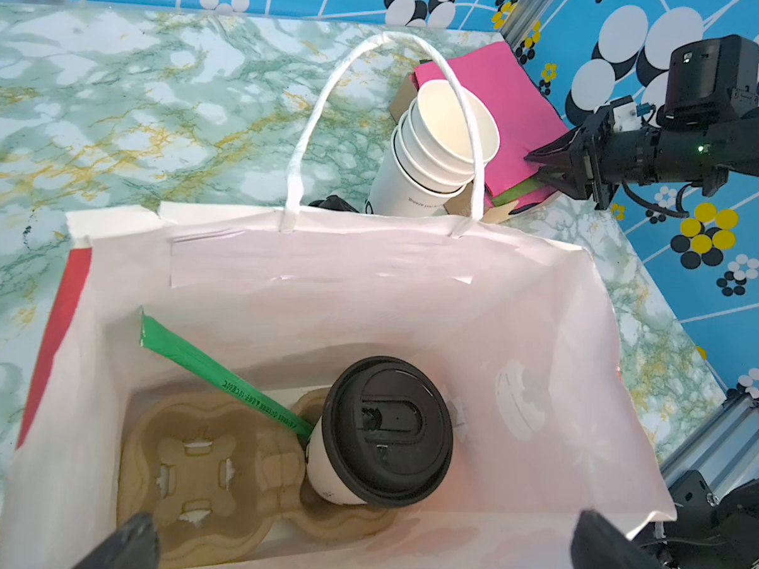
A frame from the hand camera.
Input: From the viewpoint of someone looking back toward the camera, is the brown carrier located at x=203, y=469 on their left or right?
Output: right
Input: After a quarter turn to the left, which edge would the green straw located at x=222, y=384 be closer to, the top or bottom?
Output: bottom
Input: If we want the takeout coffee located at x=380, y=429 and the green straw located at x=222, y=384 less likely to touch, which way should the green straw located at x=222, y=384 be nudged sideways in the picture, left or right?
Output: left
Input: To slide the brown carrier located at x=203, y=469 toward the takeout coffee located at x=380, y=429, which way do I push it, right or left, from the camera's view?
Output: right
